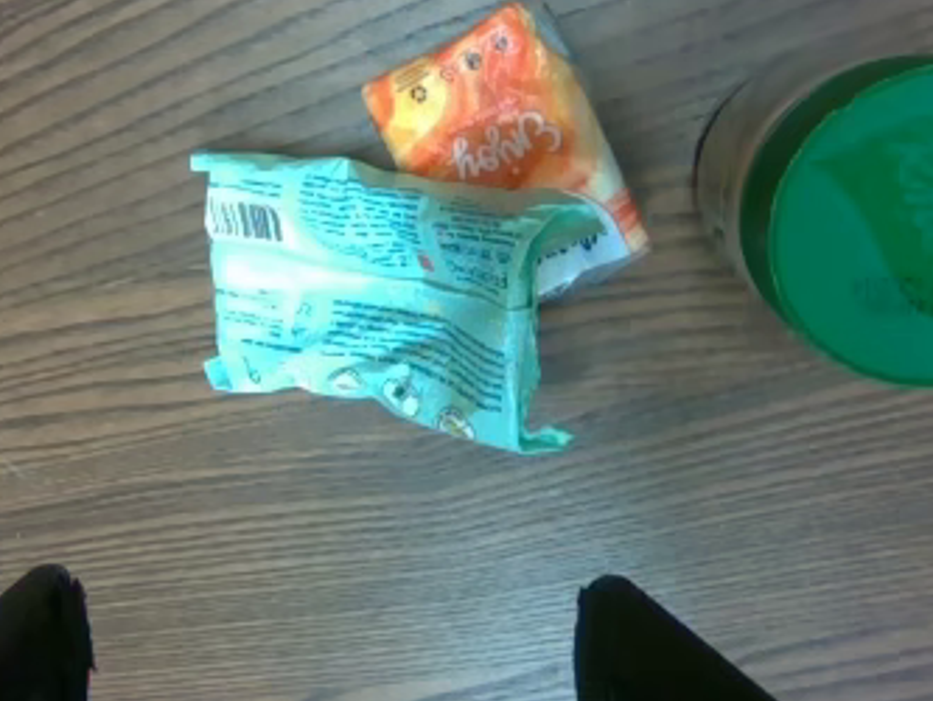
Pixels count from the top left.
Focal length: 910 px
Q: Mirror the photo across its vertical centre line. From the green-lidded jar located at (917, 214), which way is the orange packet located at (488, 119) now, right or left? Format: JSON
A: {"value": "right"}
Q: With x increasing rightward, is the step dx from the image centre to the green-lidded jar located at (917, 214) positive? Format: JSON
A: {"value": "yes"}
